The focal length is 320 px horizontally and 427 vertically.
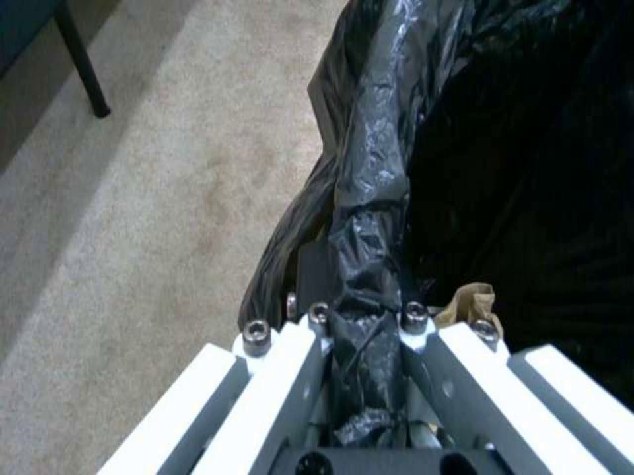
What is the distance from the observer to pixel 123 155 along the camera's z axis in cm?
59.4

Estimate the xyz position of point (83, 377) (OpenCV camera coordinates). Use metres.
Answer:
(-0.324, 0.148, 0.444)

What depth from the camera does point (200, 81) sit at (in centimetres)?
70.4

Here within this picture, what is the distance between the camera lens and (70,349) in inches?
17.92

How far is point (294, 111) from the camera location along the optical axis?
71.8 cm

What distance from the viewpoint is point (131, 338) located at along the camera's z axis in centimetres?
47.5

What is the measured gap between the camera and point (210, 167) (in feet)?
2.033

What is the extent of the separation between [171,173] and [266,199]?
0.179 meters

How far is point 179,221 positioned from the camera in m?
0.563

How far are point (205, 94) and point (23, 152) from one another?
12.87 inches

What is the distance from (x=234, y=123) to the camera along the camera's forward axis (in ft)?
2.211

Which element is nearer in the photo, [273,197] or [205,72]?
[273,197]

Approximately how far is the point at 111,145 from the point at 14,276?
0.726ft

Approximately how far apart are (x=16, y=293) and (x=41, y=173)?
168mm

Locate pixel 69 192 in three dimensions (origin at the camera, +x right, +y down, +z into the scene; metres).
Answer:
(-0.423, -0.057, 0.547)

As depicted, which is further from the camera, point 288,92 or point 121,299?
point 288,92

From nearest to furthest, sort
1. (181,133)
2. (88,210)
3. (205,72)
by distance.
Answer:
(88,210) < (181,133) < (205,72)

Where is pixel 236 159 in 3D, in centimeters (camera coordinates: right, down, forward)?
(-15.8, -11.5, 63.8)

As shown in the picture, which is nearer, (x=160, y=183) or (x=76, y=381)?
(x=76, y=381)

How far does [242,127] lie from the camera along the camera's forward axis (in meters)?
0.673

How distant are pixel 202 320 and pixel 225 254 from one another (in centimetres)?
9.3

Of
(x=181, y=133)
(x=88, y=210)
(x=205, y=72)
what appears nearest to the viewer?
(x=88, y=210)

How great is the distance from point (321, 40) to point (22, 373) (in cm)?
77.6
